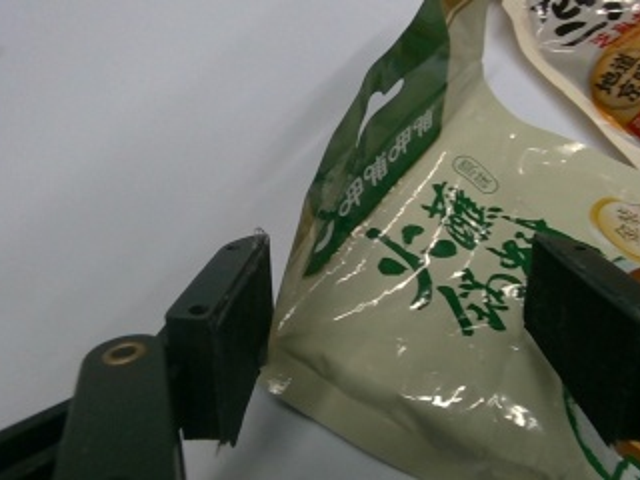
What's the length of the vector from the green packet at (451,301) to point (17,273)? 5.1 in
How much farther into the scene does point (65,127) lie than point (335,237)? 1.1 in
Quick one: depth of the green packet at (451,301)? 5.0 in
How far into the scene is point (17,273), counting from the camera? 5.4 in
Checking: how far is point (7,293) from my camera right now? 5.3 in
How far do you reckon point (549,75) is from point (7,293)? 8.0 in
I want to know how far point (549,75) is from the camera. 6.6 in
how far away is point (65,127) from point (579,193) 7.2 in
